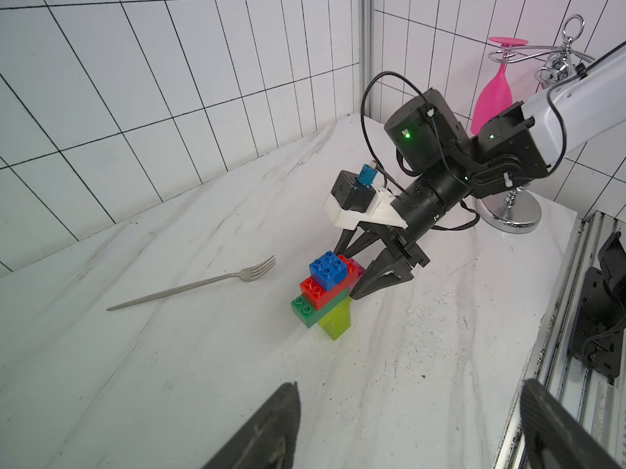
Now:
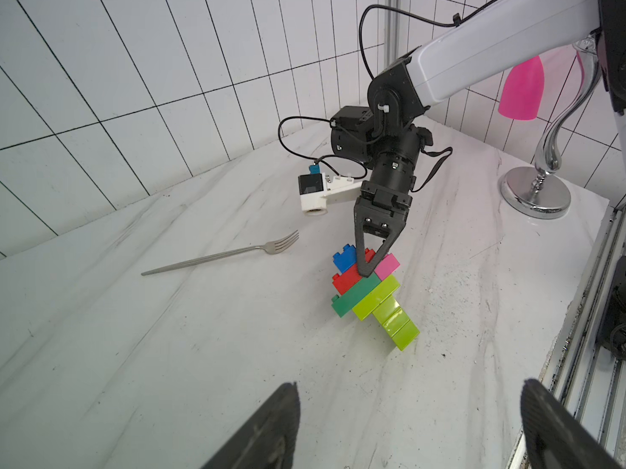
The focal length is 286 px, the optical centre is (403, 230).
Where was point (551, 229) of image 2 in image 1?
[523, 243]
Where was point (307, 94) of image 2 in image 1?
[282, 114]
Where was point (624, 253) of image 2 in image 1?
[592, 264]
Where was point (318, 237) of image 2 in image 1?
[294, 261]
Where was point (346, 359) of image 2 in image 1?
[326, 387]
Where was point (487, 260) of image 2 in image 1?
[464, 276]
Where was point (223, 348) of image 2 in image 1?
[197, 385]
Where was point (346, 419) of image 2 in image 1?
[327, 450]
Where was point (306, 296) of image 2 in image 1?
[284, 323]
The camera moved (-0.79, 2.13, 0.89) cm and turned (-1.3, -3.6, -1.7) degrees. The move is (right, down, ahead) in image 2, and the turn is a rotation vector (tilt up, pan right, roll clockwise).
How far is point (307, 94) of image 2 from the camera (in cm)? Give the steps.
Same point in image 1: (282, 114)
Lens distortion: small, but non-square pixels can throw off triangulation
Depth by eye ≈ 72.1 cm
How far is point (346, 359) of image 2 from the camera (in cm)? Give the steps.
Same point in image 1: (326, 387)
Lens distortion: small, but non-square pixels can throw off triangulation
Depth by eye ≈ 36.0 cm
